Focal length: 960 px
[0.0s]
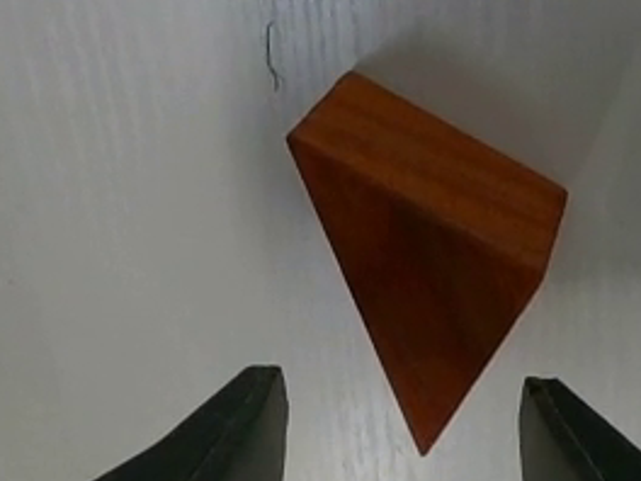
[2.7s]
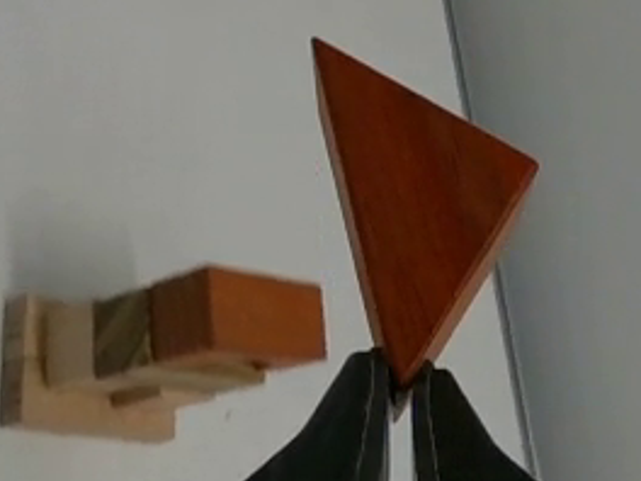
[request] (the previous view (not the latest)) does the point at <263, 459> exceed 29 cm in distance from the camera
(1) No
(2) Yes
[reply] (1)
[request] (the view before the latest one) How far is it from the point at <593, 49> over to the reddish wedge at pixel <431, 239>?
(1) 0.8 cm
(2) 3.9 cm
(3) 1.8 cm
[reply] (2)
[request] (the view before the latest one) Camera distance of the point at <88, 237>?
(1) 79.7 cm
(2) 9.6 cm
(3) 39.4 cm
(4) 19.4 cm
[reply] (4)
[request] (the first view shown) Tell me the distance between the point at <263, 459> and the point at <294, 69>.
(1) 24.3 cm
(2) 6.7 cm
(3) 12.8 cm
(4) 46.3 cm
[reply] (2)
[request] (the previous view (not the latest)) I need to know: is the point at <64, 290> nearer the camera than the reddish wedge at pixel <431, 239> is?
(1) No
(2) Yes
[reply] (1)
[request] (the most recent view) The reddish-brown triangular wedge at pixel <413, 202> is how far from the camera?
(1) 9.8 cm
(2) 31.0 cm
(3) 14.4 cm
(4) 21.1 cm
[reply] (3)
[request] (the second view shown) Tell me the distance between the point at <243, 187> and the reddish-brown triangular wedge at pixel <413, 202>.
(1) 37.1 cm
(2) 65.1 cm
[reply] (1)
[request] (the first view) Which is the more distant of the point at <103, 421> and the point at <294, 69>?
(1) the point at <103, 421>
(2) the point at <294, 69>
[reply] (1)
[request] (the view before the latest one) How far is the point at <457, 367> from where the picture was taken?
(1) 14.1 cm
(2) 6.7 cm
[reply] (1)
